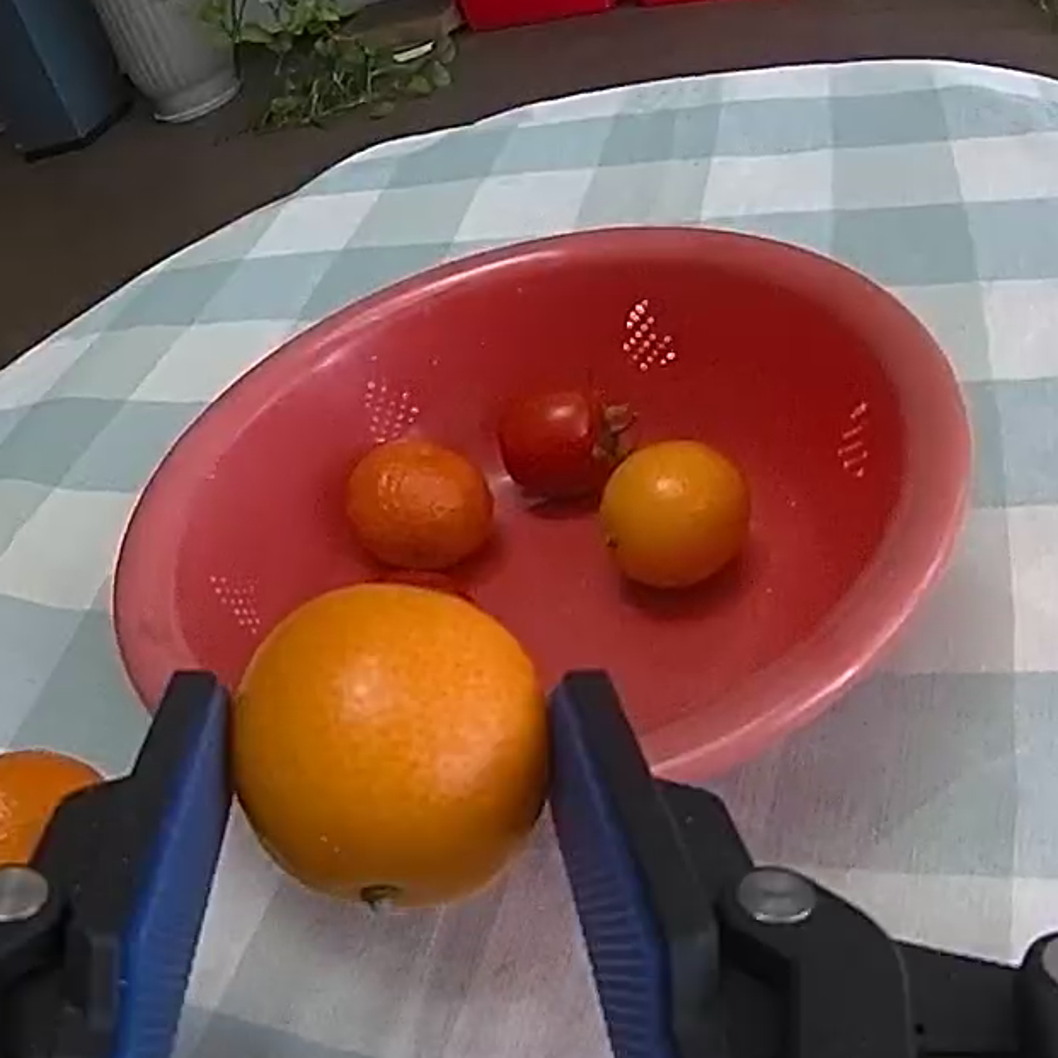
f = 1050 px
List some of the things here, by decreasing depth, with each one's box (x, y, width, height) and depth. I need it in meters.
- red tomato: [497, 390, 135, 109]; 0.285 m
- red plastic colander: [114, 227, 857, 552]; 0.237 m

